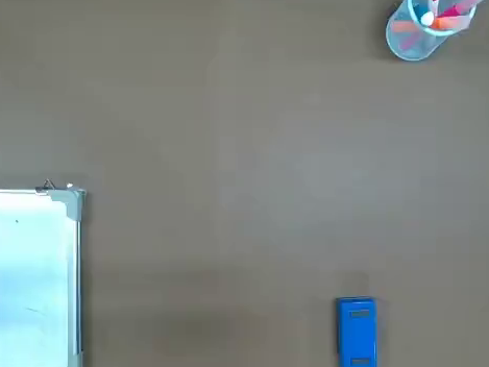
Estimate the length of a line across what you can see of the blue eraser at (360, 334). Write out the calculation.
True size: about 5.6 cm
Edges: (338, 334), (376, 334)
Size in the image = 376 - 338 = 38 px
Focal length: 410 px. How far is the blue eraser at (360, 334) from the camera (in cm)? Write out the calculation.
Depth = focal length * true size / size in the image = 410 * 5.6 / 38 = 60.4 cm
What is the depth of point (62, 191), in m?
0.60
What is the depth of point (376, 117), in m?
0.61
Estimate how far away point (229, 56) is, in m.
0.61
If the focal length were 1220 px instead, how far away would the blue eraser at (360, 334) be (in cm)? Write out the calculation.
Depth = focal length * true size / size in the image = 1220 * 5.6 / 38 = 179.8 cm
